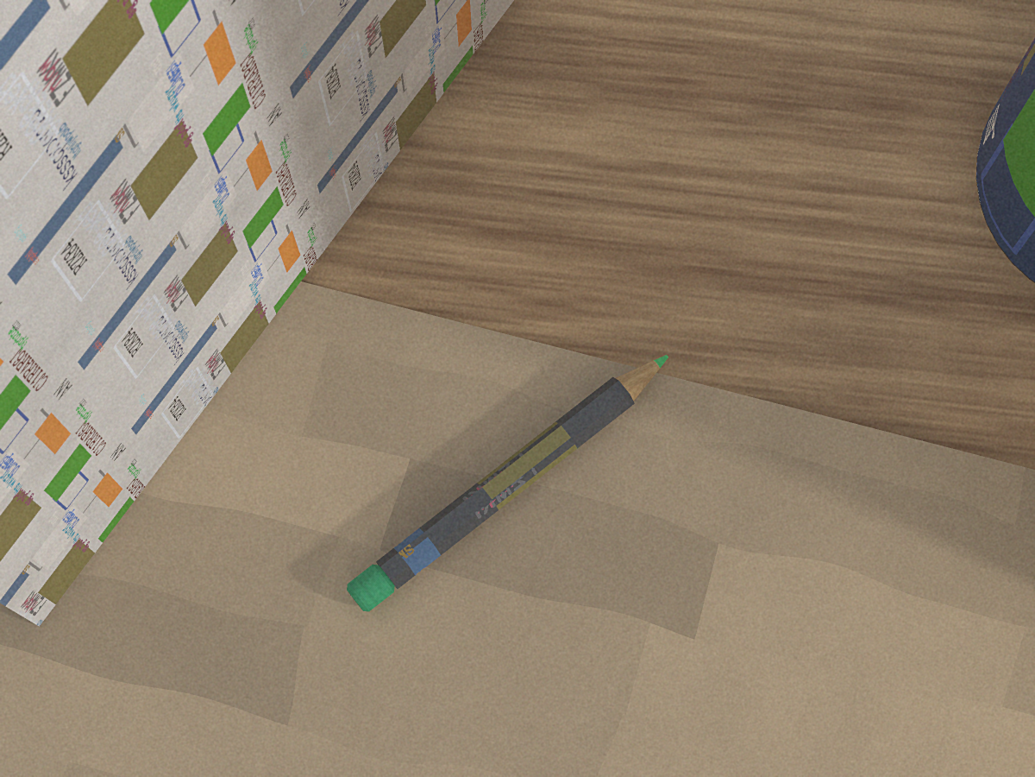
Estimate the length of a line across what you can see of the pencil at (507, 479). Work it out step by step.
Real size ≈ 9.4 cm
Endpoints: (354, 600), (667, 355)
Size in the image = √((667 - 354)² + (600 - 355)²) = 397 px
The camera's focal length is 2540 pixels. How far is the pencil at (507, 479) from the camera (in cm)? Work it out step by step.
Depth = focal length · real size / size in the image = 2540 · 9.4 / 397 = 60.1 cm
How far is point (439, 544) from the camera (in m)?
0.59
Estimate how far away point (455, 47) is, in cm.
60.1
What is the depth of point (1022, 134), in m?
0.56
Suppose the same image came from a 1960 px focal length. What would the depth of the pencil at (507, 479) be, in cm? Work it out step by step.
Depth = focal length · real size / size in the image = 1960 · 9.4 / 397 = 46.4 cm
